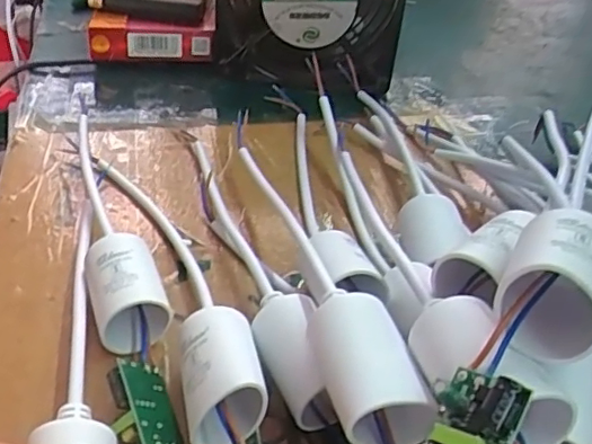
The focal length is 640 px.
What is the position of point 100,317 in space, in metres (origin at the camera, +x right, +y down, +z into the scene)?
(-0.074, 0.036, 0.239)

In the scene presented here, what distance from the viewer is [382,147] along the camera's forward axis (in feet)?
1.223

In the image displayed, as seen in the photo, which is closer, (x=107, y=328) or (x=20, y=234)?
(x=107, y=328)

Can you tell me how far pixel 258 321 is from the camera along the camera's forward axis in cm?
23.9

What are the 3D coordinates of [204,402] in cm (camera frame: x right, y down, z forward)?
(-3.0, 5.9, 20.8)

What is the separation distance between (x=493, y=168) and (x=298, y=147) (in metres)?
0.111

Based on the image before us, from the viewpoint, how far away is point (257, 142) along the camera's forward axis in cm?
37.8

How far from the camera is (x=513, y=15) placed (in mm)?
568

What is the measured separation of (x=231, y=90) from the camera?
0.428 metres

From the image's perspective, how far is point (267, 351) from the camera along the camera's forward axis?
232 millimetres

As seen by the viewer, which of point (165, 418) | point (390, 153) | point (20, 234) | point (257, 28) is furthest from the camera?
point (257, 28)

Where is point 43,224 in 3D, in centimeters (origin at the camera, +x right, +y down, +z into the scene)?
(-12.3, 0.1, 30.7)

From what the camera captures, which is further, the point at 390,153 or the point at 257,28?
the point at 257,28

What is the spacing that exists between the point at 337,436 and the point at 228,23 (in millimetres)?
308

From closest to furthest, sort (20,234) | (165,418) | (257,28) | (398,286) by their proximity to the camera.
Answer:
1. (165,418)
2. (398,286)
3. (20,234)
4. (257,28)

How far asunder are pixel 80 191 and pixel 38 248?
0.139 feet

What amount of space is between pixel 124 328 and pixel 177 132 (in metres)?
0.163

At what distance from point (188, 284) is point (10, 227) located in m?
0.098

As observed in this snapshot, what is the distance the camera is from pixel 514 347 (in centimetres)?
17.3

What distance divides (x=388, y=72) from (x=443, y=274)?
9.46 inches

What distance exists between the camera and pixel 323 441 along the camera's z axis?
225 mm

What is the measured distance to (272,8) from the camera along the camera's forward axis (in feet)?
1.319
